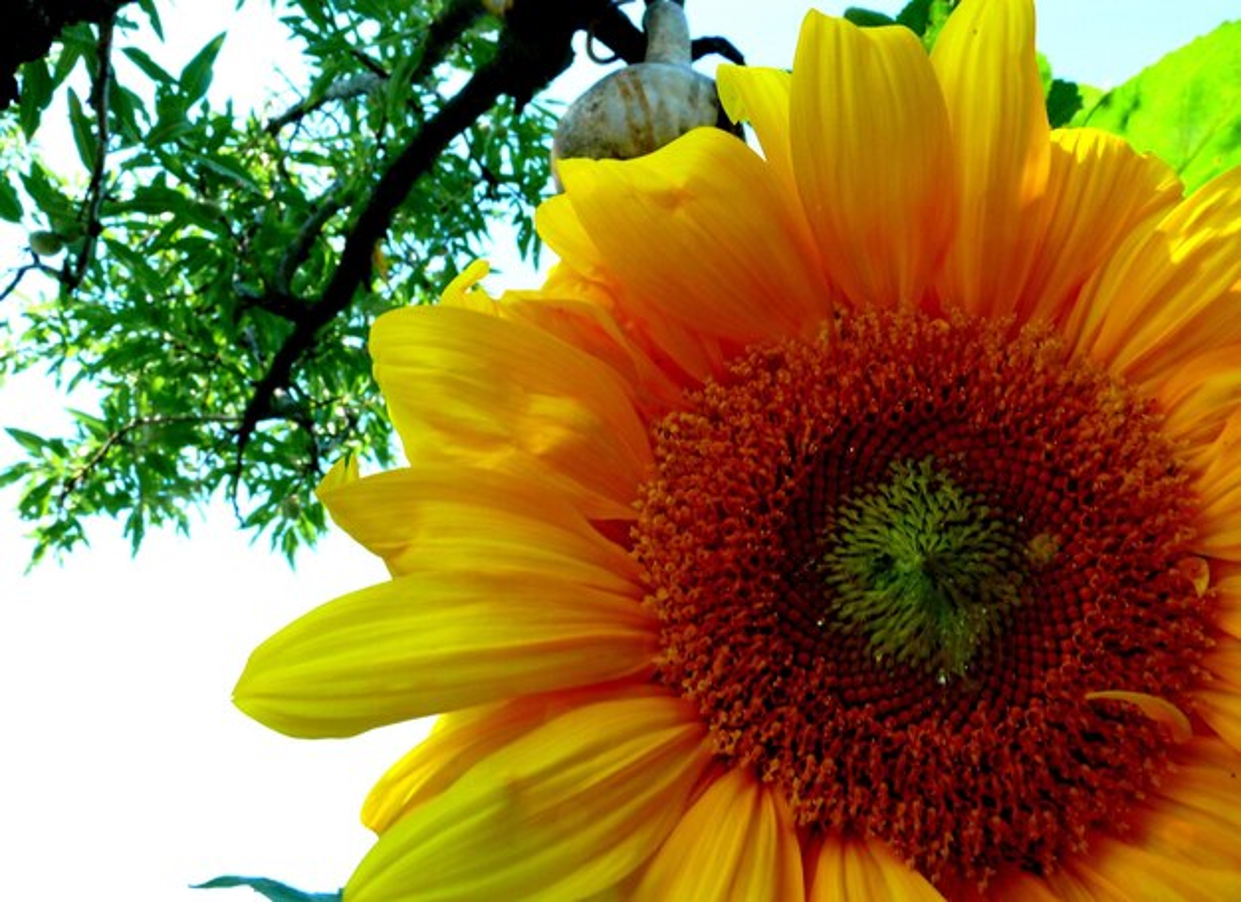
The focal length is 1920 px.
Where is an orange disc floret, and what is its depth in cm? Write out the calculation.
Position in the image: (926, 587)
Edge pixels: (716, 381), (1140, 797)
Size in the image = √((1140 − 716)² + (797 − 381)²) = 594 px
Physical size ≈ 10.6 cm
Depth = focal length × physical size ÷ size in the image = 1920 × 10.6 ÷ 594 = 34.3 cm
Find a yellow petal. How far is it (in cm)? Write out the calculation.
Position in the image: (441, 647)
Edge pixels: (238, 682), (647, 615)
Size in the image = √((647 − 238)² + (682 − 615)²) = 414 px
Physical size ≈ 6.9 cm
Depth = focal length × physical size ÷ size in the image = 1920 × 6.9 ÷ 414 = 32.0 cm
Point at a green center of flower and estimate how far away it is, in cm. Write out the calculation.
Position in the image: (922, 569)
Edge pixels: (875, 488), (972, 657)
Size in the image = √((972 − 875)² + (657 − 488)²) = 195 px
Physical size ≈ 3.5 cm
Depth = focal length × physical size ÷ size in the image = 1920 × 3.5 ÷ 195 = 34.5 cm
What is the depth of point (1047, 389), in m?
0.345
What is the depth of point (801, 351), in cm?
34.9
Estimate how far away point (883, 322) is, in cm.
34.7
